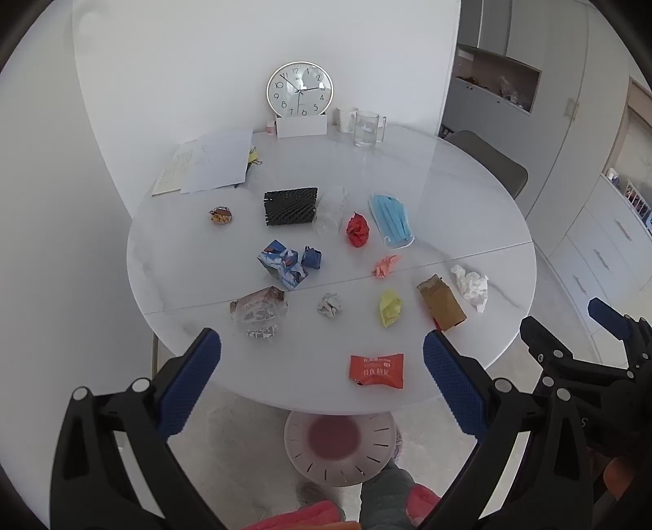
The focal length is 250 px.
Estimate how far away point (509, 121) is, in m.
1.505
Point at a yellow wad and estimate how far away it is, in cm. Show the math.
Position in the image: (390, 306)
Edge pixels: (390, 288), (390, 325)
Size in the image = 325 - 288 = 37 px
Actual size ≈ 6.2 cm
Distance from the camera = focal length · actual size / size in the image = 250 · 6.2 / 37 = 41.9 cm
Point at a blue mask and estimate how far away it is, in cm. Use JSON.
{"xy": [392, 220], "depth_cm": 53.2}
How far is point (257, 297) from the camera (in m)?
0.413
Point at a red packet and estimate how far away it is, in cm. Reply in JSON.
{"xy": [377, 370], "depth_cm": 33.0}
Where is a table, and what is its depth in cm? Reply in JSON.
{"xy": [468, 195], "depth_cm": 66.5}
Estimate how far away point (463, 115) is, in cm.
204.5
